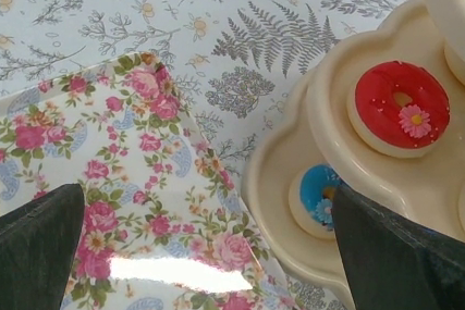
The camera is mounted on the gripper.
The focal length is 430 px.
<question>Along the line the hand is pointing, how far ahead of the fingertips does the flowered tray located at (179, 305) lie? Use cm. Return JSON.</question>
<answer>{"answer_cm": 3.9}</answer>
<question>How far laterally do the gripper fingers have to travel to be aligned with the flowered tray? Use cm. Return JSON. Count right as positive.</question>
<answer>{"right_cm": -2.6}</answer>
